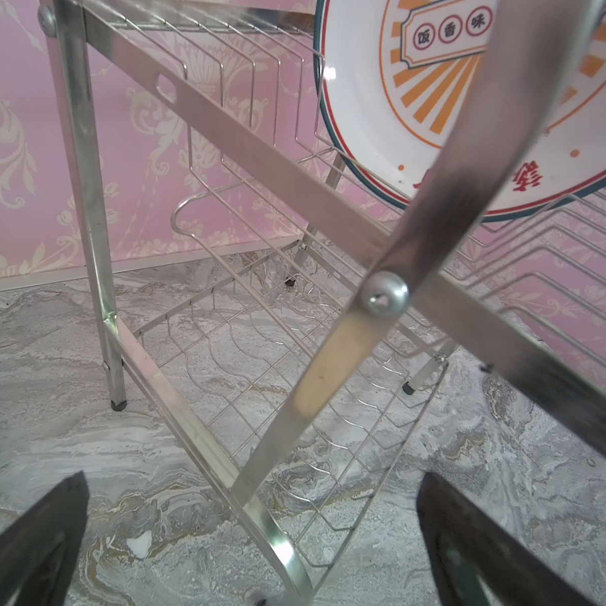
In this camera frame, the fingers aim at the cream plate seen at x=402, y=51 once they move up.
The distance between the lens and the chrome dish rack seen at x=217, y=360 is 44 cm.
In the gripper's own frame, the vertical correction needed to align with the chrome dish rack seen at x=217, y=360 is 18 cm down.
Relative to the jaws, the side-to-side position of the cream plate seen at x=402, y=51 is 10 cm right.
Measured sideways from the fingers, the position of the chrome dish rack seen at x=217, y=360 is 5 cm left.
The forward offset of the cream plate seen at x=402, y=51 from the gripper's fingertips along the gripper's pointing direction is 20 cm.
